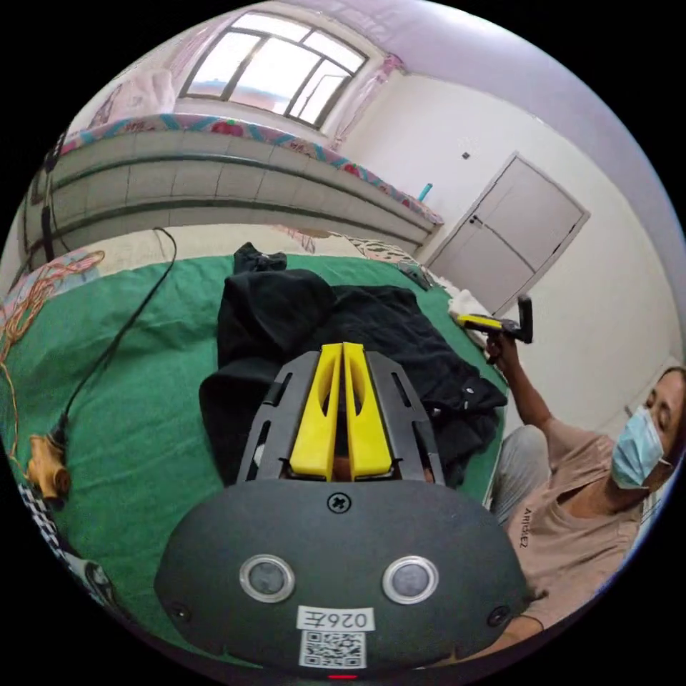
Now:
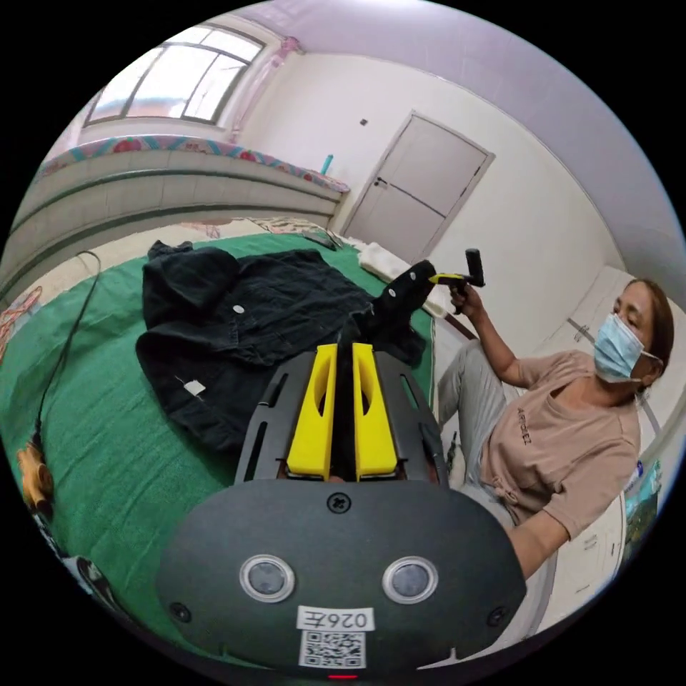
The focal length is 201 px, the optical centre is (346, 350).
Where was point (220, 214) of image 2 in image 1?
[316, 222]
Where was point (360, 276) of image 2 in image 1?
[449, 328]
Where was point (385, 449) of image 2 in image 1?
moved
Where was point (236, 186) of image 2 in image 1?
[336, 198]
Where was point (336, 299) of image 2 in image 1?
[425, 357]
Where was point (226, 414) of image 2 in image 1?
hidden
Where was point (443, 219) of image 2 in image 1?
[533, 273]
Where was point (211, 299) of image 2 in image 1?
[297, 338]
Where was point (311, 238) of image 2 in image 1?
[406, 272]
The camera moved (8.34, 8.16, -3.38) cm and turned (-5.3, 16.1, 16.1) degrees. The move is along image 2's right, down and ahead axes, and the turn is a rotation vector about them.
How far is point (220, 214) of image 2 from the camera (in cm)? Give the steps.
Same point in image 1: (316, 222)
Lens distortion: too large to triangulate
Depth ≈ 104.7 cm
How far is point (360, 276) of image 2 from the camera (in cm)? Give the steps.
Same point in image 1: (449, 328)
Lens distortion: too large to triangulate
Depth ≈ 85.2 cm
